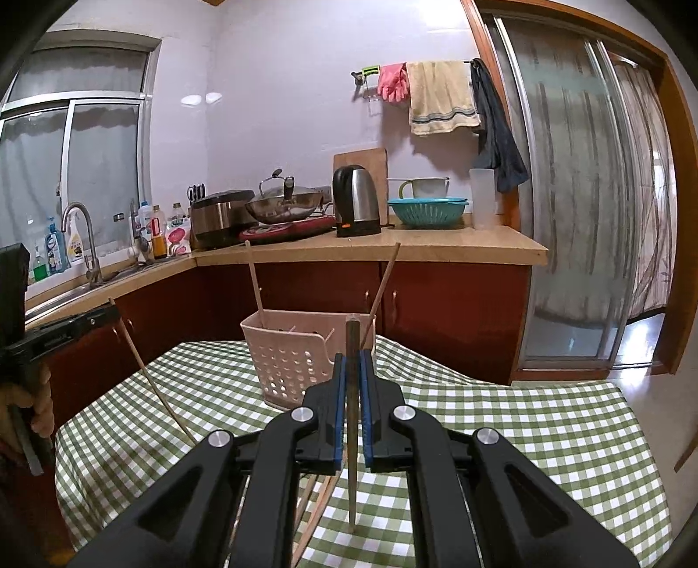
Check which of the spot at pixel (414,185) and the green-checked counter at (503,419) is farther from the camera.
The spot at pixel (414,185).
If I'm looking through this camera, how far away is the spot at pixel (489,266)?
Approximately 55.4cm.
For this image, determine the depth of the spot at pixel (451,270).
Approximately 59.2cm.
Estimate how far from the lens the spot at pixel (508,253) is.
Approximately 51.1cm.
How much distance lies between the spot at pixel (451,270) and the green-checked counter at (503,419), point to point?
Approximately 36.9cm.
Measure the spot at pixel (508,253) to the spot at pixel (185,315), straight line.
Approximately 105.2cm.
